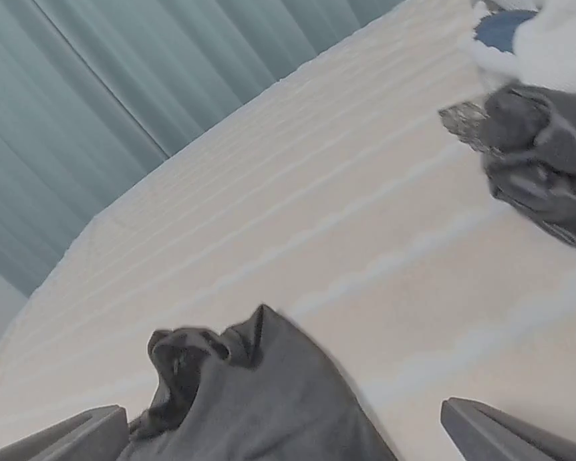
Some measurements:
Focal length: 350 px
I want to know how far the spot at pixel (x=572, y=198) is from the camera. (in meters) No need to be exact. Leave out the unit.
0.14
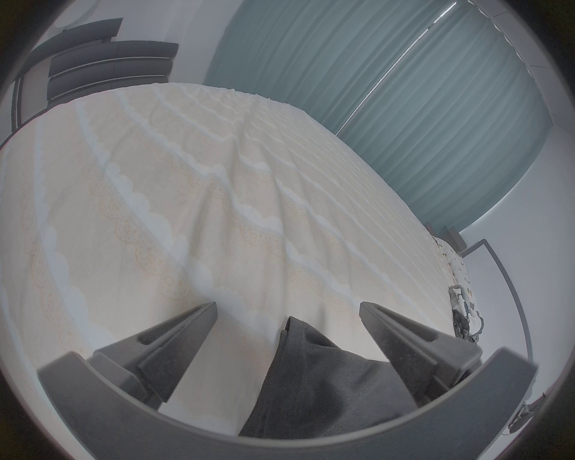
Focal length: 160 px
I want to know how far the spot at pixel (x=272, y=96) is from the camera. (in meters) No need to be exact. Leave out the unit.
1.23
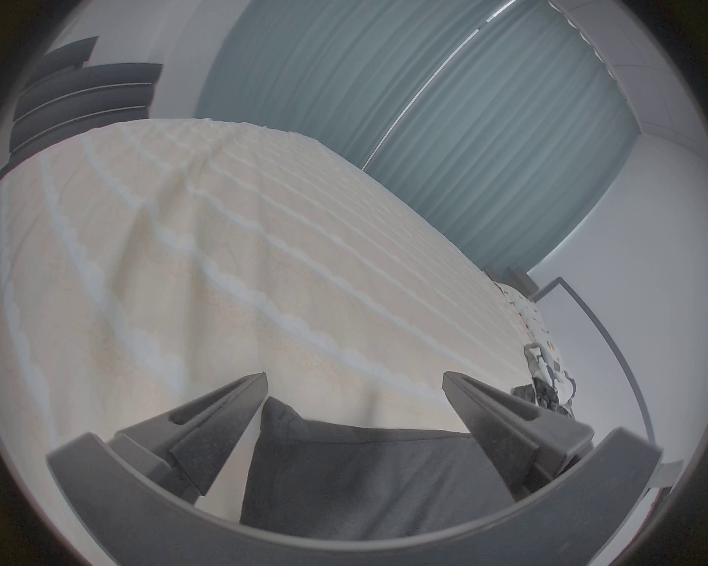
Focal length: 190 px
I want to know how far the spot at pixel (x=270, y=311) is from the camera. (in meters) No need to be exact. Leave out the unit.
0.14
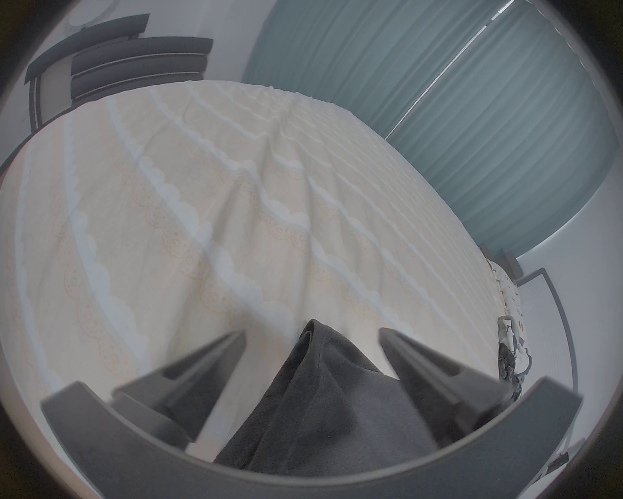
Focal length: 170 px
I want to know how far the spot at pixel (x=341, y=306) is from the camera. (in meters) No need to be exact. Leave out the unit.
0.14
